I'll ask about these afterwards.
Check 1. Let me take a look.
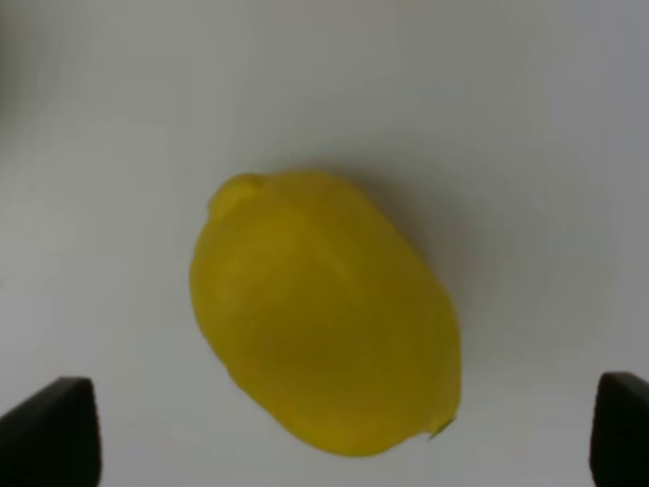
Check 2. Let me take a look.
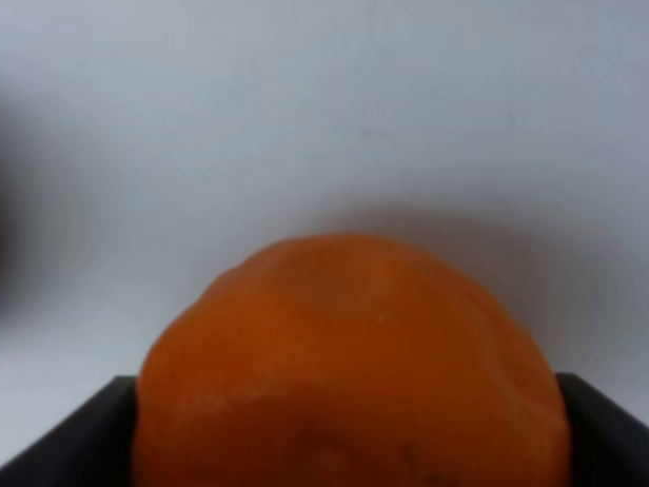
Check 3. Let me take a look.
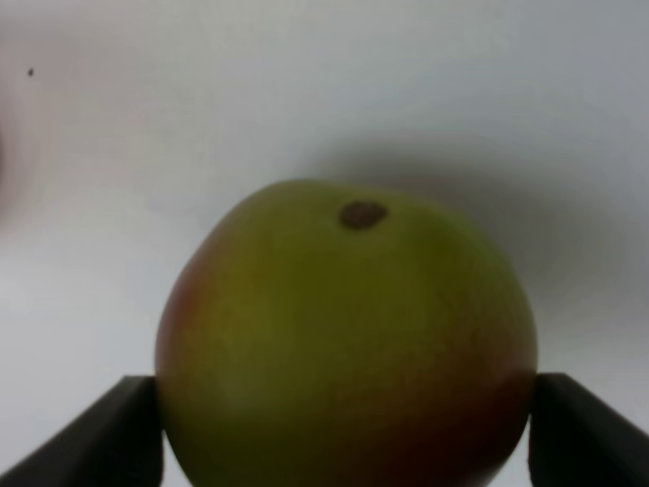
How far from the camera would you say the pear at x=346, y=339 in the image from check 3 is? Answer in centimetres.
9.3 cm
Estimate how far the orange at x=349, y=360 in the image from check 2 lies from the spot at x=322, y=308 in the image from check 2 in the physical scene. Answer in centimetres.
0.9 cm
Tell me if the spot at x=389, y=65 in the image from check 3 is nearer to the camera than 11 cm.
no
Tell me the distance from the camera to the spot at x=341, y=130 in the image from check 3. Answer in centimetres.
15.0 cm
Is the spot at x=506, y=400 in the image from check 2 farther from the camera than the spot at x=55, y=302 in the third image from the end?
no
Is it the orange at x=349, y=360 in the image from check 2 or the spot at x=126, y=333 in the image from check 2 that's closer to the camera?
the orange at x=349, y=360 in the image from check 2
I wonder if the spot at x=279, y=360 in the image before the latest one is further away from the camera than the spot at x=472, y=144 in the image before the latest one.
no
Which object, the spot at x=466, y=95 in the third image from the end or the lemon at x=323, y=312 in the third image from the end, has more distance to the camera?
the spot at x=466, y=95 in the third image from the end
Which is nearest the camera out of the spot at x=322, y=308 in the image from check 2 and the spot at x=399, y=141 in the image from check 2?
the spot at x=322, y=308 in the image from check 2
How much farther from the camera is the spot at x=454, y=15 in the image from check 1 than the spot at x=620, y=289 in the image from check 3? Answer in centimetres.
4.7 cm
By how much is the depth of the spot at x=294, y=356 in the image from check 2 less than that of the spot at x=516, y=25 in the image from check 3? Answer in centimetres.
5.0 cm
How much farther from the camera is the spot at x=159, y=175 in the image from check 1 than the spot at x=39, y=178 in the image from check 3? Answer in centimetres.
4.1 cm
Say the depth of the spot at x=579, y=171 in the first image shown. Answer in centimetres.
20.2 cm
